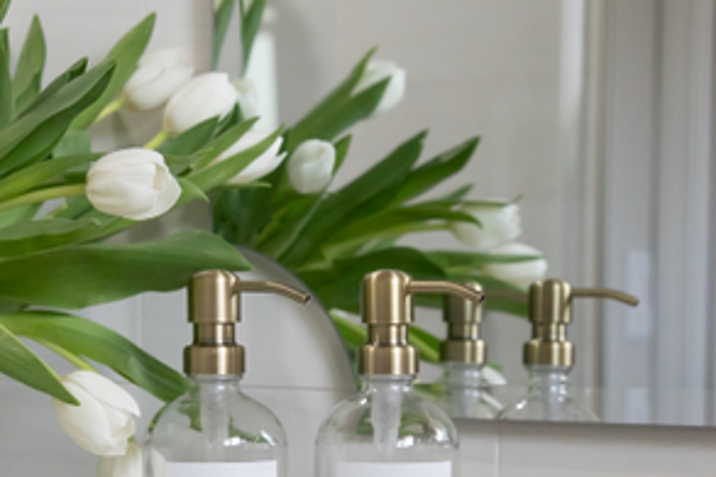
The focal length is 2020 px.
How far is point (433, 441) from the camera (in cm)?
105.6
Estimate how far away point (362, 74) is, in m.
1.173
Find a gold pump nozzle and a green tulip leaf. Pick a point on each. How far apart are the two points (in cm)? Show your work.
Gold pump nozzle: at (399, 319), depth: about 103.2 cm
Green tulip leaf: at (103, 272), depth: about 110.3 cm
Gap in the image plane: about 15.6 cm
Depth gap = 110.3 - 103.2 = 7.1 cm
Distance = sqrt(gap in the image plane^2 + depth gap^2) = sqrt(15.6^2 + 7.1^2) = 17.1 cm
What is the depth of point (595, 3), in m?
1.108
